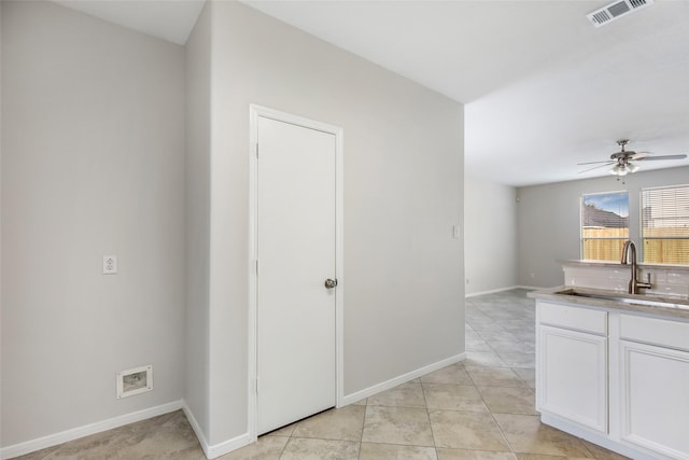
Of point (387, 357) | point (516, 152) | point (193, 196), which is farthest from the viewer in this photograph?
point (516, 152)

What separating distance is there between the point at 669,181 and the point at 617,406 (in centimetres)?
709

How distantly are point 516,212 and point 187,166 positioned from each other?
28.8 ft

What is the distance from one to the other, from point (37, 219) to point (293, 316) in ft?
5.47

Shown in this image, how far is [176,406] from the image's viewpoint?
2.41 metres

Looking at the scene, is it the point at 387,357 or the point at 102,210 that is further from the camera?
the point at 387,357

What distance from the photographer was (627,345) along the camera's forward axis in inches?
73.8

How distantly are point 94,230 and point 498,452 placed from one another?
2.90m

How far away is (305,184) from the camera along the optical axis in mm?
2295

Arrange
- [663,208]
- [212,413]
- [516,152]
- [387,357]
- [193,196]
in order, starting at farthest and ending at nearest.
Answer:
[663,208] > [516,152] > [387,357] > [193,196] > [212,413]

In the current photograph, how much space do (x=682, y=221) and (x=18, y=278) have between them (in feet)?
31.8

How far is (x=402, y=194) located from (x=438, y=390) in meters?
1.70

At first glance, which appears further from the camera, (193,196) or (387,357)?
(387,357)

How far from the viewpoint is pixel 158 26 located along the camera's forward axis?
2.28m

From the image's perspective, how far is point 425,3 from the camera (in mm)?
2057

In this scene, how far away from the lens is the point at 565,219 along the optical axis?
26.4 feet

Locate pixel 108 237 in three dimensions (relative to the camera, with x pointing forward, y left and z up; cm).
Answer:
(221, 159, -5)

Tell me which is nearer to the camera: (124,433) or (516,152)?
(124,433)

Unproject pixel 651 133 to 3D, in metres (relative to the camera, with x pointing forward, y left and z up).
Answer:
(4.45, -4.17, 1.31)

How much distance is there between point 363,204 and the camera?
2.64 meters

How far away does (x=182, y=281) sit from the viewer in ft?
8.04

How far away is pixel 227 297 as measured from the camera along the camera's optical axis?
196 centimetres

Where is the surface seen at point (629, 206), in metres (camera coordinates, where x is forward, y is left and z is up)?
(7.09, -6.16, 0.51)
